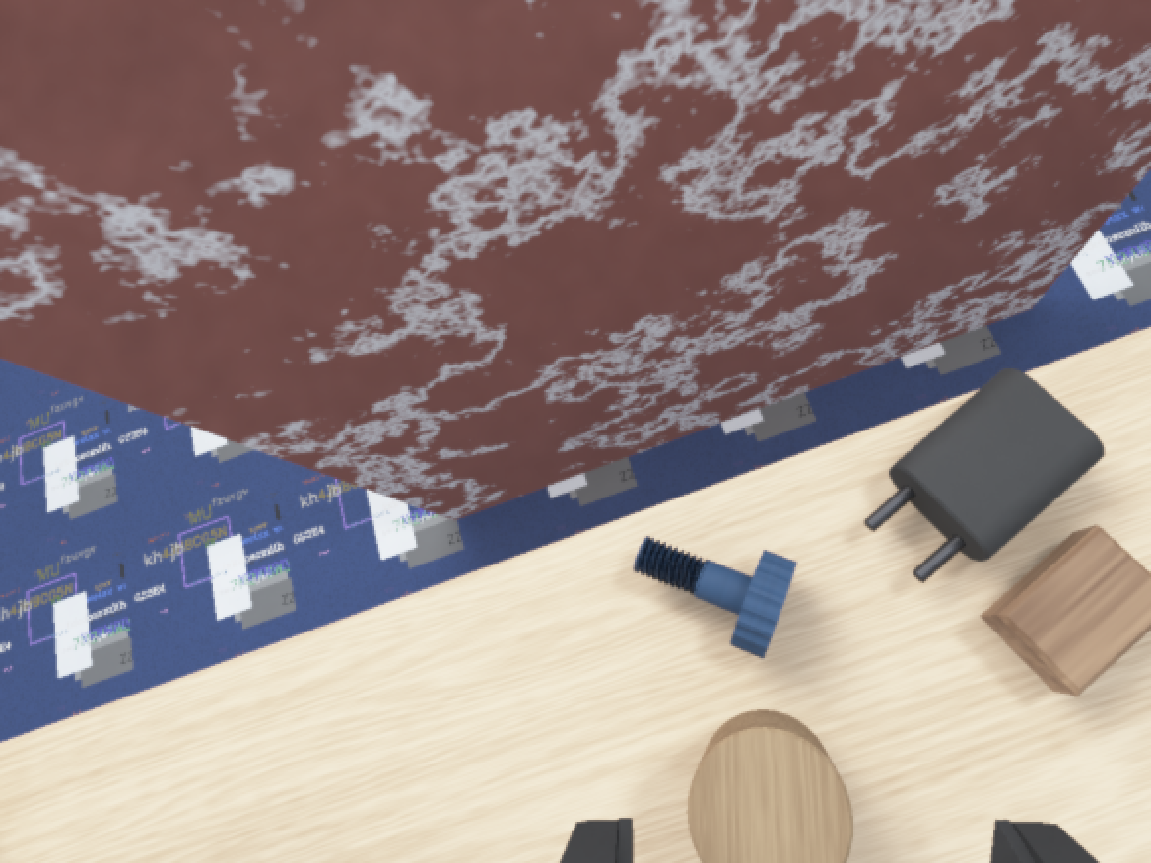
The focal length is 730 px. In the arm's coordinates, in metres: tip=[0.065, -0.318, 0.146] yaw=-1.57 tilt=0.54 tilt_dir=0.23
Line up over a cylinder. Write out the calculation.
Cylinder: at (769, 806)
Where the gripper would land: (786, 742)
Error right in the picture ≈ -0.005 m
Error up in the picture ≈ -0.014 m
Picture right, in the arm's axes = (cos(yaw), sin(yaw)) = (cos(-1.57), sin(-1.57)) = (0.001, -1.000)
Picture up, in the arm's axes = (-sin(yaw), cos(yaw)) = (1.000, 0.001)
Move = error right × picture right + error up × picture up = -0.005 × (0.001, -1.000) + (-0.014) × (1.000, 0.001) = (-0.014, 0.005) m
New position = tip + move = (0.065, -0.318) + (-0.014, 0.005) = (0.051, -0.313) m
Length of the move = √((-0.014)² + 0.005²) = 0.015 m
Already lined up (within 0.02 m)? 0.015 < 0.02, so yes
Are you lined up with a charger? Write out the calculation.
Charger: at (990, 467)
Where the gripper would land: (786, 742)
Error right in the picture ≈ 0.060 m
Error up in the picture ≈ 0.068 m
Picture right, in the arm's axes = (cos(yaw), sin(yaw)) = (cos(-1.57), sin(-1.57)) = (0.001, -1.000)
Picture up, in the arm's axes = (-sin(yaw), cos(yaw)) = (1.000, 0.001)
Move = error right × picture right + error up × picture up = 0.060 × (0.001, -1.000) + 0.068 × (1.000, 0.001) = (0.068, -0.060) m
New position = tip + move = (0.065, -0.318) + (0.068, -0.060) = (0.133, -0.378) m
Length of the move = √(0.068² + (-0.060)²) = 0.091 m
Lined up (within 0.02 m)? 0.091 ≥ 0.02, so no
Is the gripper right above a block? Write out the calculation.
Block: at (1079, 609)
Where the gripper would land: (786, 742)
Error right in the picture ≈ 0.077 m
Error up in the picture ≈ 0.030 m
Picture right, in the arm's axes = (cos(yaw), sin(yaw)) = (cos(-1.57), sin(-1.57)) = (0.001, -1.000)
Picture up, in the arm's axes = (-sin(yaw), cos(yaw)) = (1.000, 0.001)
Move = error right × picture right + error up × picture up = 0.077 × (0.001, -1.000) + 0.030 × (1.000, 0.001) = (0.030, -0.077) m
New position = tip + move = (0.065, -0.318) + (0.030, -0.077) = (0.095, -0.395) m
Length of the move = √(0.030² + (-0.077)²) = 0.083 m
Lined up (within 0.02 m)? 0.083 ≥ 0.02, so no
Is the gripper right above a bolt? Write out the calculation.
Bolt: at (726, 588)
Where the gripper would land: (786, 742)
Error right in the picture ≈ -0.014 m
Error up in the picture ≈ 0.037 m
Picture right, in the arm's axes = (cos(yaw), sin(yaw)) = (cos(-1.57), sin(-1.57)) = (0.001, -1.000)
Picture up, in the arm's axes = (-sin(yaw), cos(yaw)) = (1.000, 0.001)
Move = error right × picture right + error up × picture up = -0.014 × (0.001, -1.000) + 0.037 × (1.000, 0.001) = (0.037, 0.014) m
New position = tip + move = (0.065, -0.318) + (0.037, 0.014) = (0.102, -0.304) m
Length of the move = √(0.037² + 0.014²) = 0.040 m
Lined up (within 0.02 m)? 0.040 ≥ 0.02, so no
